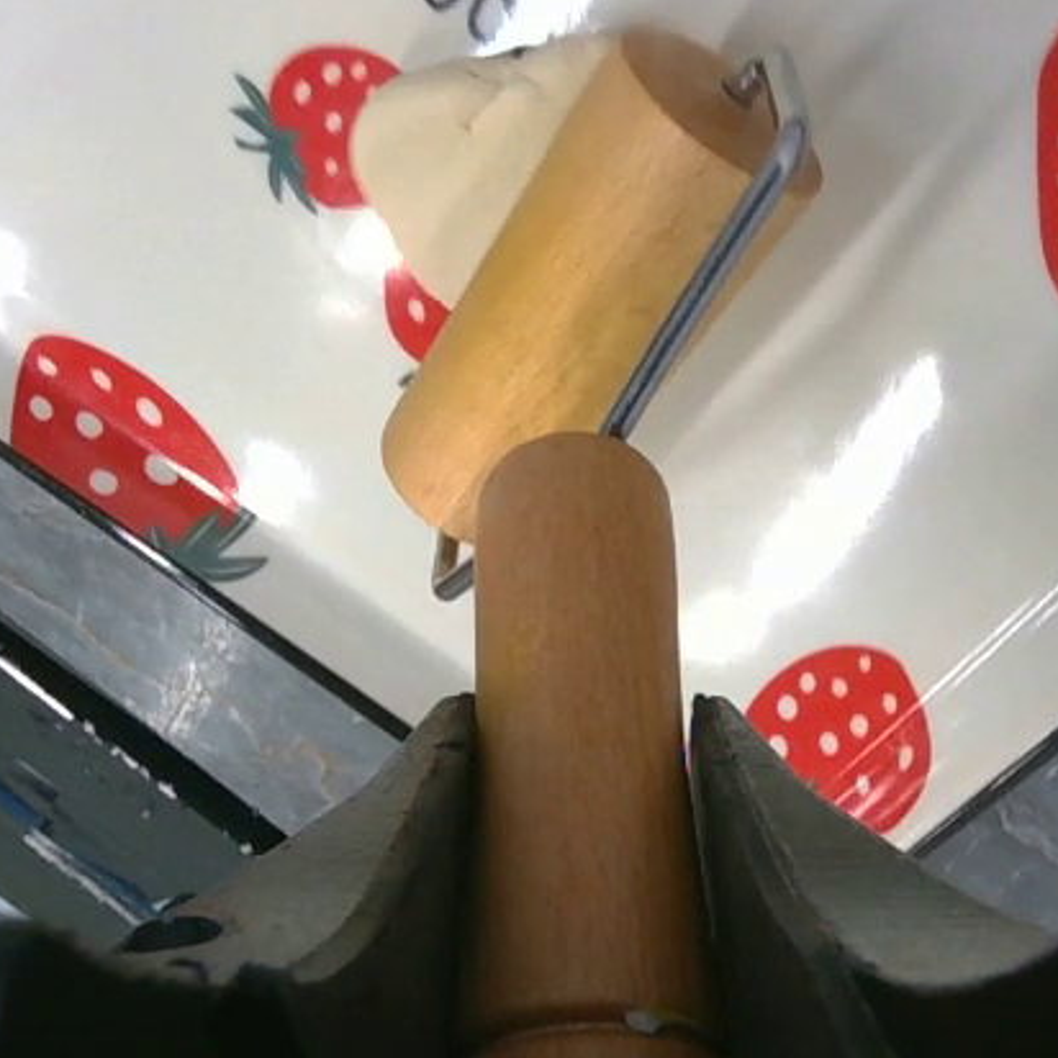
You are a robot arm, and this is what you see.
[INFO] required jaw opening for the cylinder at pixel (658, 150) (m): 0.031
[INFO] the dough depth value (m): 0.210
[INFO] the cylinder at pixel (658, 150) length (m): 0.097
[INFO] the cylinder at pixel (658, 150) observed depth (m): 0.167
